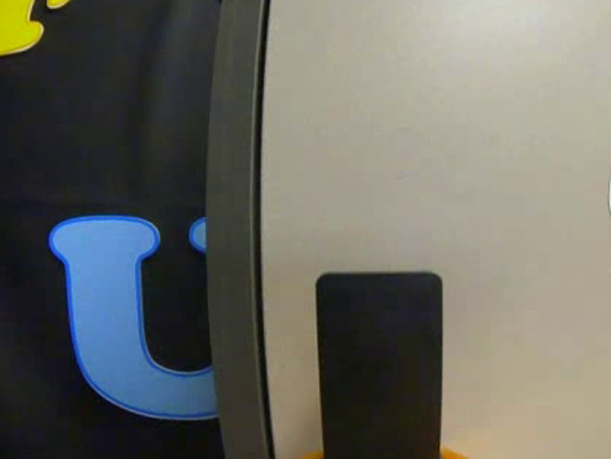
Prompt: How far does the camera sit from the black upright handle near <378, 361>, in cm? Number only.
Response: 10.6

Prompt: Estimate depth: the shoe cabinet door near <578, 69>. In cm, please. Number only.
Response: 13.5

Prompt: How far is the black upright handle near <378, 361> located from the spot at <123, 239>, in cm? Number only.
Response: 54.7

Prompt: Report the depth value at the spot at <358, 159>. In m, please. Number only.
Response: 0.143

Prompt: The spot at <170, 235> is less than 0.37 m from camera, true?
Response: No.

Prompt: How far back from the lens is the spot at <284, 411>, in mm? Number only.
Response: 140

